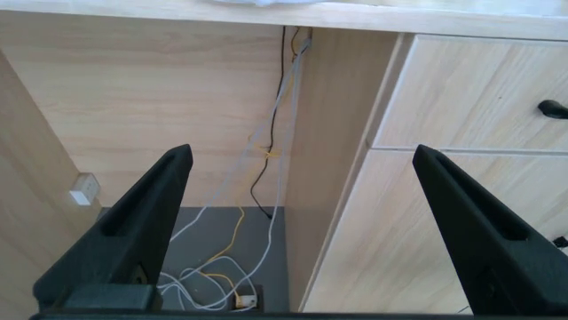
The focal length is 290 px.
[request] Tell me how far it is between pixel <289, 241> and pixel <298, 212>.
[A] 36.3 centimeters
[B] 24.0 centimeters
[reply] [B] 24.0 centimeters
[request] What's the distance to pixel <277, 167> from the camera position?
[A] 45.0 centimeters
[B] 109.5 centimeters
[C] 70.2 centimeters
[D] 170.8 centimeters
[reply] [B] 109.5 centimeters
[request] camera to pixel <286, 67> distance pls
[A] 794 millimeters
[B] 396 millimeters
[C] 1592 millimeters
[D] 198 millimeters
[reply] [A] 794 millimeters
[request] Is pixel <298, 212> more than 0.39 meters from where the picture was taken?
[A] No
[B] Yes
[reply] [B] Yes
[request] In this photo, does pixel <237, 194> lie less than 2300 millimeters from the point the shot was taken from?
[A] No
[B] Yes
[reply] [B] Yes
